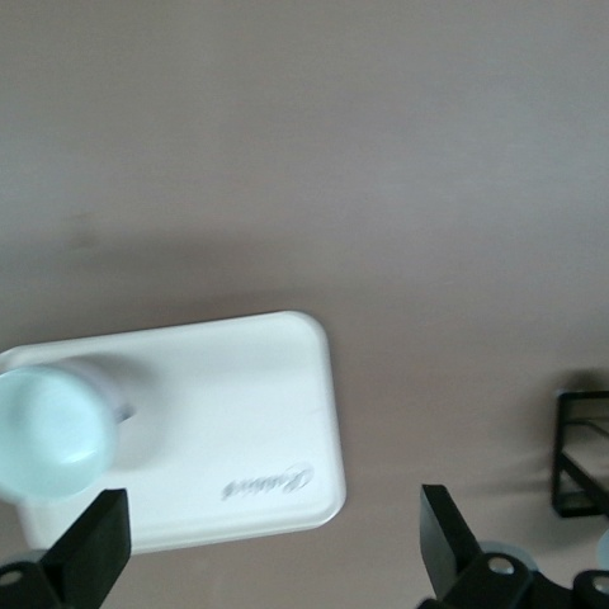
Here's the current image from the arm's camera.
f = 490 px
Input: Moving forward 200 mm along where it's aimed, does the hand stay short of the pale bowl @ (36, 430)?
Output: Yep.
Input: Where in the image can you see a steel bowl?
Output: I don't see a steel bowl.
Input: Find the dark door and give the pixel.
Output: I can't tell, because I don't see any dark door.
